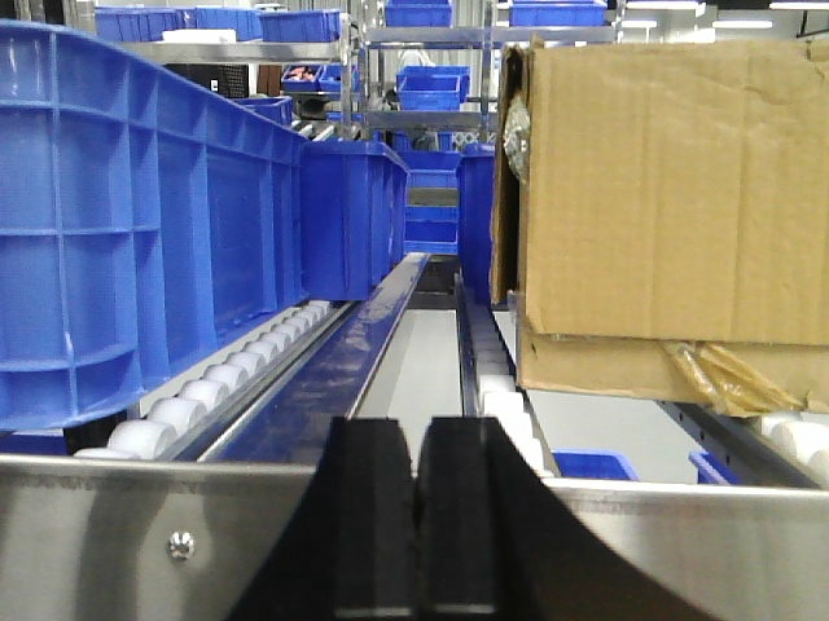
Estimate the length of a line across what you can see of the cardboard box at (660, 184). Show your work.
Real size ≈ 19.2 cm
Edge pixels: (660, 45), (660, 397)
Size in pixels = 397 - 45 = 352 px
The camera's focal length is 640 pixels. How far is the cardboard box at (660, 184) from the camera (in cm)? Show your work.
Distance = focal length · real size / size in pixels = 640 · 19.2 / 352 = 34.9 cm
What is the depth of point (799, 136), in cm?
33.5
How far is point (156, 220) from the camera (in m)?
0.33
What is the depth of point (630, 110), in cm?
34.2
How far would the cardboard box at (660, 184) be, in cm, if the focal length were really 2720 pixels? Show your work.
Distance = focal length · real size / size in pixels = 2720 · 19.2 / 352 = 148.4 cm
